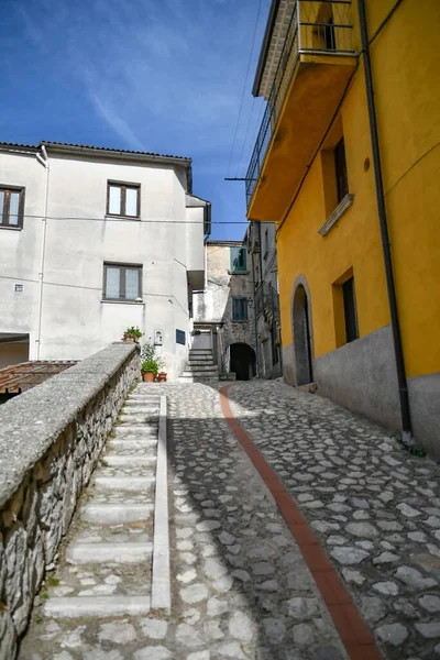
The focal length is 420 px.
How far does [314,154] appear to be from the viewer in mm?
8328

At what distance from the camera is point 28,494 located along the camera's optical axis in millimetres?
2334

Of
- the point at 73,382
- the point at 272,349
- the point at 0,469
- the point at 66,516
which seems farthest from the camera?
the point at 272,349

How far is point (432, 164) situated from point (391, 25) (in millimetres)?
2299

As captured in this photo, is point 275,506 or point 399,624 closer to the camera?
point 399,624

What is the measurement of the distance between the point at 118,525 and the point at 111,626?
43.9 inches

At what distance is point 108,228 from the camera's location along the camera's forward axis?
1384 centimetres

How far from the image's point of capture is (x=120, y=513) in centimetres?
351

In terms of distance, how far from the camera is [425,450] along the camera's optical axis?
4770 mm

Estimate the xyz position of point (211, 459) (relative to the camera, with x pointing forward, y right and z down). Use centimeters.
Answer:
(489, -10, 149)

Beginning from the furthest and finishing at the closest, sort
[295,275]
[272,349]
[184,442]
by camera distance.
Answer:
[272,349]
[295,275]
[184,442]

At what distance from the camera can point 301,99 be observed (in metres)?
6.95

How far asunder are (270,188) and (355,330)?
4.06 metres

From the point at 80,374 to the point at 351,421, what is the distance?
3.85 m

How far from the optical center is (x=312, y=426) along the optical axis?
6.12 metres

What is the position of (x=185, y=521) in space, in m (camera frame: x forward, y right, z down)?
(3.45, -0.28, 1.56)

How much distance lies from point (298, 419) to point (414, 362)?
2.15 metres

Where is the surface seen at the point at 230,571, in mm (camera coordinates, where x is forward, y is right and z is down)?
(2809, 69, 1600)

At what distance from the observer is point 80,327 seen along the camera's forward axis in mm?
12977

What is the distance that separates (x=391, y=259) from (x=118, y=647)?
495 cm

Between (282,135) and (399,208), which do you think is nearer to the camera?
(399,208)

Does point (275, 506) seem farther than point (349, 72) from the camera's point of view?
No

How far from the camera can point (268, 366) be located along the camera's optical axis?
1919cm
